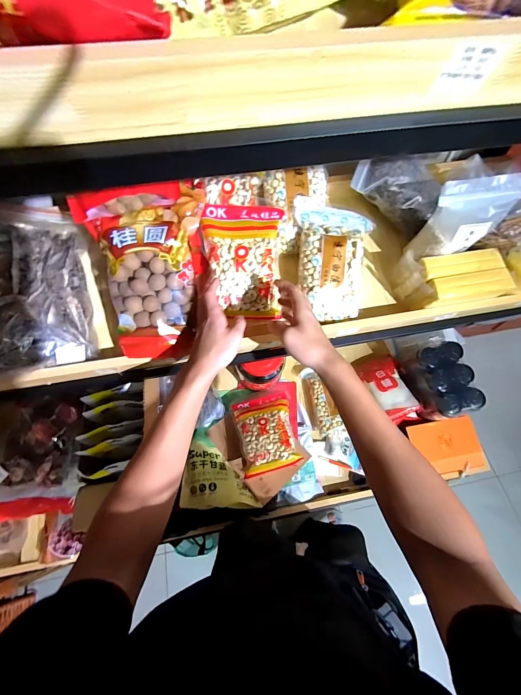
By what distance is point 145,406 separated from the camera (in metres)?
0.573

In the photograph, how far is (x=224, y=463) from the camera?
2.545 ft

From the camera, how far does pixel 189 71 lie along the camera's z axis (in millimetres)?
198

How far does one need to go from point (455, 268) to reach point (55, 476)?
909 mm

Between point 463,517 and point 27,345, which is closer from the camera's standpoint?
point 463,517

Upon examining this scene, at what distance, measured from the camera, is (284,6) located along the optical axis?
0.227 metres

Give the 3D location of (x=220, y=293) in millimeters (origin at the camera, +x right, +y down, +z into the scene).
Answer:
(-72, -98, 527)

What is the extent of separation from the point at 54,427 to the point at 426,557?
2.464ft

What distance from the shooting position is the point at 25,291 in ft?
1.486

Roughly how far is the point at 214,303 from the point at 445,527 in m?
0.395

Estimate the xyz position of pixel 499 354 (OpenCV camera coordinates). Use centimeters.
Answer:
(118.5, 3.6, 145.2)

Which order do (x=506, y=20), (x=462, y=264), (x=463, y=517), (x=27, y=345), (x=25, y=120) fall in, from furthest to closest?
(x=462, y=264) > (x=27, y=345) > (x=463, y=517) > (x=506, y=20) > (x=25, y=120)

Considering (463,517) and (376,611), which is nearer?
(463,517)

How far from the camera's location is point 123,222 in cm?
46.3

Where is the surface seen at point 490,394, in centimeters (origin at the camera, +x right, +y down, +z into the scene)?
(112.6, 22.9, 143.6)

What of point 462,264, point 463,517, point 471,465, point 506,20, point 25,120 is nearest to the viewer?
point 25,120

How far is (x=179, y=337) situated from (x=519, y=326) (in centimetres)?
176.5

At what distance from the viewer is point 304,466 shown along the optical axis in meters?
0.792

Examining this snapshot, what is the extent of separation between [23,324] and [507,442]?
1.812 metres

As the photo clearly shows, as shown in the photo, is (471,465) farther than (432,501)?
Yes

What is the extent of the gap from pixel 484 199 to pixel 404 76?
32.4 centimetres

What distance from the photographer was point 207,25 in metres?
0.219

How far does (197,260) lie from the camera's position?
549mm
